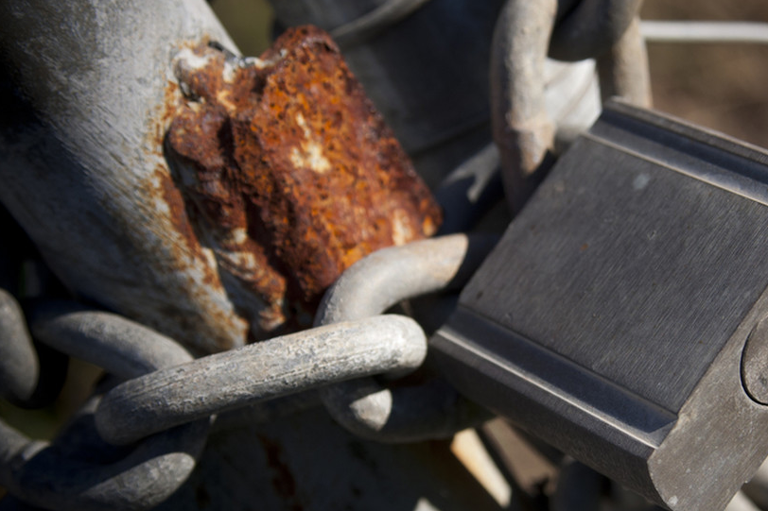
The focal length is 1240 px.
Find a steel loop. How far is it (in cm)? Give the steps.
Position in the image: (258, 374)
Opposite edges: (96, 417), (421, 331)
Size in the image = √((421 − 96)² + (417 − 331)²) = 336 px
Actual size ≈ 4.4 cm
Depth = focal length × actual size ÷ size in the image = 1240 × 4.4 ÷ 336 = 16.2 cm
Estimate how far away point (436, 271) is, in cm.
18.2
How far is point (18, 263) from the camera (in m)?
0.194
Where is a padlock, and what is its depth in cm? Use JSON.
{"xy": [669, 306], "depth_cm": 16.6}
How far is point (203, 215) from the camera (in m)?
0.177
